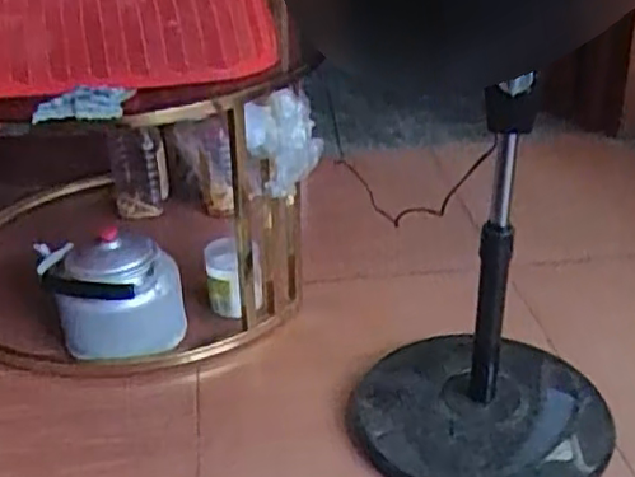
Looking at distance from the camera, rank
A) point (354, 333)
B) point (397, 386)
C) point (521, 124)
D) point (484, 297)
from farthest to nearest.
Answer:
point (354, 333), point (397, 386), point (484, 297), point (521, 124)

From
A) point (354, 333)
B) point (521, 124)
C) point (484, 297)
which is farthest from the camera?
point (354, 333)

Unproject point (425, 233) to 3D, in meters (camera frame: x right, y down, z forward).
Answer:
(0.195, -0.009, 1.462)

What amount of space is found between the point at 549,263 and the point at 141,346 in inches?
28.92

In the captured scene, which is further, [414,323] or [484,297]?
[414,323]

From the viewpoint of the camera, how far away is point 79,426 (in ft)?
4.027

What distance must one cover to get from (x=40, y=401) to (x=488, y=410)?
2.274 ft

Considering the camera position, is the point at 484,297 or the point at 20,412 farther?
the point at 20,412

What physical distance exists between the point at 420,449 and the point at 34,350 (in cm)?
63.9

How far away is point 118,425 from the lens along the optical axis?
3.992ft

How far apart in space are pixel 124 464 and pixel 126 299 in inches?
10.00

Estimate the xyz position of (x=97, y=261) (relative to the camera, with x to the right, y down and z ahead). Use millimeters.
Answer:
(-349, 36, 1257)

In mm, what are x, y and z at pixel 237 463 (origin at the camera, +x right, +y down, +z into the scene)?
(-116, 327, 1153)

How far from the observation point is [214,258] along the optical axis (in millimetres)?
1471

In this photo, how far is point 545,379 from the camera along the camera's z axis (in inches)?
49.17

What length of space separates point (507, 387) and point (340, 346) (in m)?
0.320

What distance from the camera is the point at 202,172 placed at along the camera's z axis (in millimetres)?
1821

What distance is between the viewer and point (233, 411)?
1.245m

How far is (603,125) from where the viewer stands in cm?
206.0

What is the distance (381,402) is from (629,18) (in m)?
1.246

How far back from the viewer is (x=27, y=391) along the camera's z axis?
1271 millimetres

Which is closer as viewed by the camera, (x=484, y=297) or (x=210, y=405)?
(x=484, y=297)

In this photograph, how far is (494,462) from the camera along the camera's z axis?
112.9 cm
